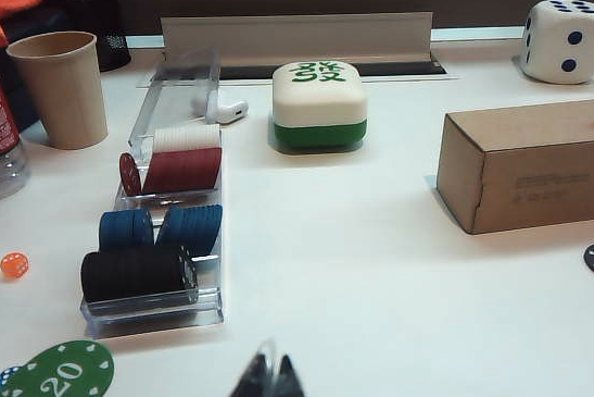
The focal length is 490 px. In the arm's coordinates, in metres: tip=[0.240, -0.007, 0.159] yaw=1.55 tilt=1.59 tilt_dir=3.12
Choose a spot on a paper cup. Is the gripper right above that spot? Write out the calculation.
Paper cup: at (57, 62)
Spot straight below the gripper: below the picture
Error right in the picture ~ -0.215 m
Error up in the picture ~ 0.347 m
Picture right, in the arm's axes = (cos(yaw), sin(yaw)) = (cos(1.55), sin(1.55)) = (0.021, 1.000)
Picture up, in the arm's axes = (-sin(yaw), cos(yaw)) = (-1.000, 0.021)
Move = error right * picture right + error up * picture up = -0.215 * (0.021, 1.000) + 0.347 * (-1.000, 0.021) = (-0.352, -0.208) m
Goal = tip + move = (0.240, -0.007) + (-0.352, -0.208) = (-0.112, -0.215) m
Distance to move = sqrt((-0.352)**2 + (-0.208)**2) = 0.409 m
Lined up (within 0.02 m)? 0.409 >= 0.02, so no
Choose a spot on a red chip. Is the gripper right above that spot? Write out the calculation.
Red chip: at (127, 164)
Spot straight below the gripper: below the picture
Error right in the picture ~ -0.143 m
Error up in the picture ~ 0.269 m
Picture right, in the arm's axes = (cos(yaw), sin(yaw)) = (cos(1.55), sin(1.55)) = (0.021, 1.000)
Picture up, in the arm's axes = (-sin(yaw), cos(yaw)) = (-1.000, 0.021)
Move = error right * picture right + error up * picture up = -0.143 * (0.021, 1.000) + 0.269 * (-1.000, 0.021) = (-0.272, -0.137) m
Goal = tip + move = (0.240, -0.007) + (-0.272, -0.137) = (-0.032, -0.144) m
Distance to move = sqrt((-0.272)**2 + (-0.137)**2) = 0.305 m
Lined up (within 0.02 m)? 0.305 >= 0.02, so no
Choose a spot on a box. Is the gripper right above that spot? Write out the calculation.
Box: at (530, 165)
Spot straight below the gripper: below the picture
Error right in the picture ~ 0.146 m
Error up in the picture ~ 0.231 m
Picture right, in the arm's axes = (cos(yaw), sin(yaw)) = (cos(1.55), sin(1.55)) = (0.021, 1.000)
Picture up, in the arm's axes = (-sin(yaw), cos(yaw)) = (-1.000, 0.021)
Move = error right * picture right + error up * picture up = 0.146 * (0.021, 1.000) + 0.231 * (-1.000, 0.021) = (-0.228, 0.151) m
Goal = tip + move = (0.240, -0.007) + (-0.228, 0.151) = (0.012, 0.144) m
Distance to move = sqrt((-0.228)**2 + 0.151**2) = 0.273 m
Lined up (within 0.02 m)? 0.273 >= 0.02, so no
